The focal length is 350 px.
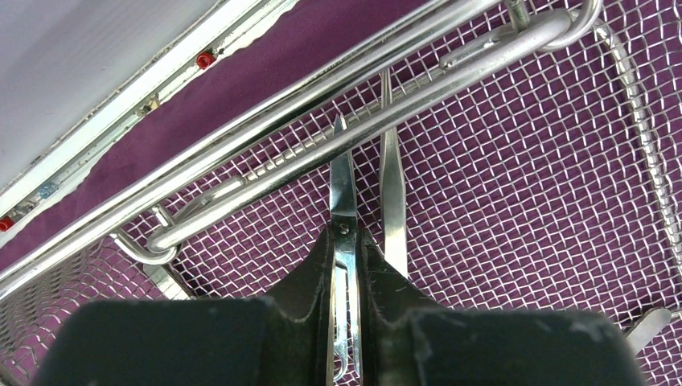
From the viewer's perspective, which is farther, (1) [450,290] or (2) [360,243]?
(1) [450,290]

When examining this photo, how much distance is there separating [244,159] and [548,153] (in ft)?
0.404

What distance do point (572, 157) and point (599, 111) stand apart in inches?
0.76

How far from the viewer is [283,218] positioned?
153mm

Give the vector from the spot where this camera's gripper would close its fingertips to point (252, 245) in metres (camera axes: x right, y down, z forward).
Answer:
(-0.044, 0.005, 0.013)

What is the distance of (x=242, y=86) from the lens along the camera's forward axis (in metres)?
0.142

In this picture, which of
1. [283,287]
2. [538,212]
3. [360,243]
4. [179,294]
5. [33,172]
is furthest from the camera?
[33,172]

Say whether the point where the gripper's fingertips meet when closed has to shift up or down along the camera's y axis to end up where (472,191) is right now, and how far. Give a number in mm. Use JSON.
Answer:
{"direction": "up", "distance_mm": 20}

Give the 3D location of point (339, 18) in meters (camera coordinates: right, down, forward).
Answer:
(-0.003, -0.066, 0.131)

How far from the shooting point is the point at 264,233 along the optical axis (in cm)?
16.0

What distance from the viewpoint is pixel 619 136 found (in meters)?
0.135

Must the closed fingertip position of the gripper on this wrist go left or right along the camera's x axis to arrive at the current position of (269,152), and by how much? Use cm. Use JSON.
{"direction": "left", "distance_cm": 3.1}

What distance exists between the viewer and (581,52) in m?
0.125

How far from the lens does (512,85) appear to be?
0.426ft

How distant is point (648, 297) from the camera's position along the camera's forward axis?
0.517 feet

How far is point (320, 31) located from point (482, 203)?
9.6 centimetres

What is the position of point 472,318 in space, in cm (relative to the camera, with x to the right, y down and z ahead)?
(1.4, 1.4, 3.8)

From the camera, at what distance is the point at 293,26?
0.439 feet

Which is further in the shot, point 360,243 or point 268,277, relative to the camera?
point 268,277

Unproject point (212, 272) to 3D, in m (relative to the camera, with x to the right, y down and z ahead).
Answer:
(-0.064, 0.038, 0.165)

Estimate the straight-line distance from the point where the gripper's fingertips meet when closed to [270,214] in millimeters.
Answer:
35

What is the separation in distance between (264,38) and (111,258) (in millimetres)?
124

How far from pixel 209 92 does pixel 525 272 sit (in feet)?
0.525

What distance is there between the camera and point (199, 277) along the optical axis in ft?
0.551

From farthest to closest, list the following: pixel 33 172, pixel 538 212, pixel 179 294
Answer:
1. pixel 33 172
2. pixel 179 294
3. pixel 538 212

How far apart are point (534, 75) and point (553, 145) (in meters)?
0.029

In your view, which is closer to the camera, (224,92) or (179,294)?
(224,92)
